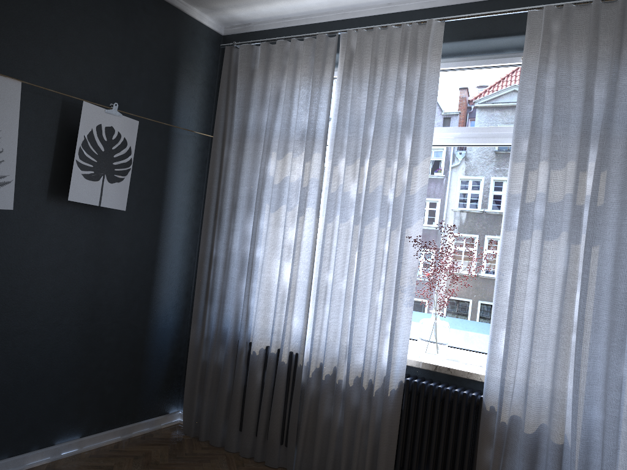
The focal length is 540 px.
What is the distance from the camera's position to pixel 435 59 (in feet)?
10.1

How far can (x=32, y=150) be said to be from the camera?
2.94 metres

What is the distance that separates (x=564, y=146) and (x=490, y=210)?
0.66 metres

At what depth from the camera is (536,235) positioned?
2.74 meters

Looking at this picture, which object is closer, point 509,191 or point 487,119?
point 509,191

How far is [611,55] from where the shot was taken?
2.62 metres

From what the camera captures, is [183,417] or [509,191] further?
[183,417]

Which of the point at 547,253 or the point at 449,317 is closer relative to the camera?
the point at 547,253

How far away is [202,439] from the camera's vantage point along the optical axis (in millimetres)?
3742

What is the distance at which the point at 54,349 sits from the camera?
316 cm

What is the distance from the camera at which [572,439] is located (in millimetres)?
2549

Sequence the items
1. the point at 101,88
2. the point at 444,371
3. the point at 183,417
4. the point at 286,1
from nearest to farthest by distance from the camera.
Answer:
the point at 444,371 < the point at 101,88 < the point at 286,1 < the point at 183,417

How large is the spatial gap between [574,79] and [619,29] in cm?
28

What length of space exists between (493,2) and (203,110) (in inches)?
82.7

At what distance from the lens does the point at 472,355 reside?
3.22 meters

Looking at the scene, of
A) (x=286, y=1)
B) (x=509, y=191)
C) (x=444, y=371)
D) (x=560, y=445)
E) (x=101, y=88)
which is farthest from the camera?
(x=286, y=1)

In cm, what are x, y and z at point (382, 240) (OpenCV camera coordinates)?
(40, -2, 311)

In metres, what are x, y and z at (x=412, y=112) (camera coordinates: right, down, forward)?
(0.58, -0.76, 3.14)

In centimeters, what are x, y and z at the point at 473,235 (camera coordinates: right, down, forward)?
(97, -5, 329)

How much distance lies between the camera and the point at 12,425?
9.81 ft

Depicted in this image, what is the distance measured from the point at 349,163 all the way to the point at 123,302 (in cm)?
173

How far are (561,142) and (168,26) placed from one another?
8.55 feet

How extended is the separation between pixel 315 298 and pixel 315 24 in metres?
1.88
